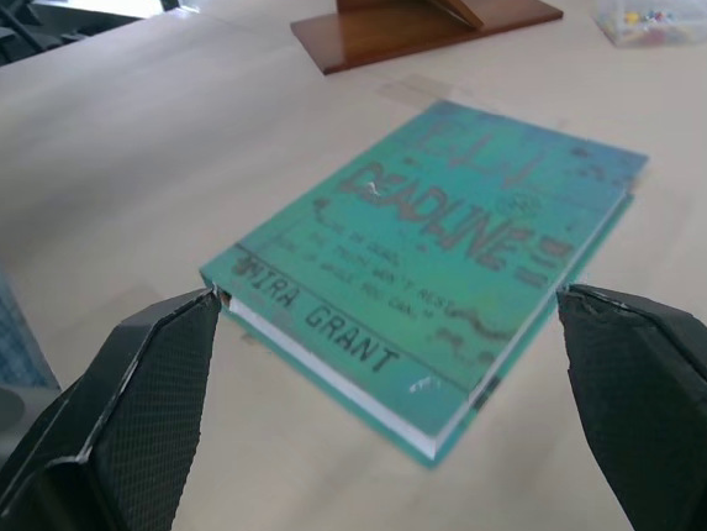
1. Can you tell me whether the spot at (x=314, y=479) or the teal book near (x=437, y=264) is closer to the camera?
spot at (x=314, y=479)
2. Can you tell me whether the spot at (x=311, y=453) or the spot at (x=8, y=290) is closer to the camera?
spot at (x=311, y=453)
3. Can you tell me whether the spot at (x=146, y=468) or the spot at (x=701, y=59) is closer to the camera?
spot at (x=146, y=468)
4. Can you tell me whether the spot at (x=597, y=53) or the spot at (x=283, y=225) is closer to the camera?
spot at (x=283, y=225)
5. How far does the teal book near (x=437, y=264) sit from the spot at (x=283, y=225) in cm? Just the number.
9.7
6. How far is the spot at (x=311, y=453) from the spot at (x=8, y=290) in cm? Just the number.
25.0
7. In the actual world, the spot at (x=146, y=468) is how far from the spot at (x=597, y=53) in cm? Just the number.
51.9
